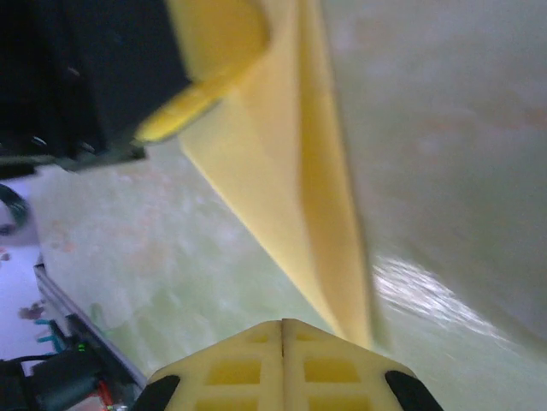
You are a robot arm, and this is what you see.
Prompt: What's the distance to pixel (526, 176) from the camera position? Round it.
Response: 8 centimetres

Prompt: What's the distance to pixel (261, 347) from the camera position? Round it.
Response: 7 centimetres

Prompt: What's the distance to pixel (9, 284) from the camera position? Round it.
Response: 60 centimetres

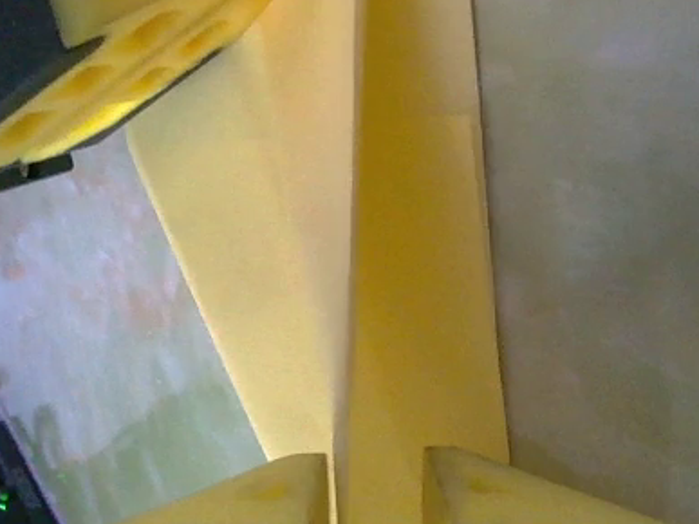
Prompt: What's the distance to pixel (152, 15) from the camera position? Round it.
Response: 8 centimetres

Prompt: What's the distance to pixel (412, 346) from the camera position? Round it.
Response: 10 centimetres

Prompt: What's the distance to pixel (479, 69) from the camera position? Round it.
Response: 8 centimetres

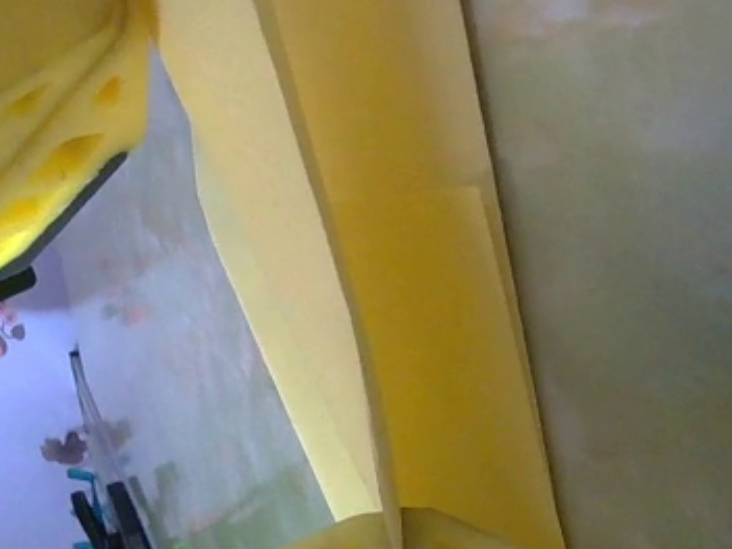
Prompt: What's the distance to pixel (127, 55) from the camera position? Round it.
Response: 9 centimetres

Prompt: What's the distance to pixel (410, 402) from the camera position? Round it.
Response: 8 centimetres

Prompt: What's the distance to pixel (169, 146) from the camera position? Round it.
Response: 20 centimetres

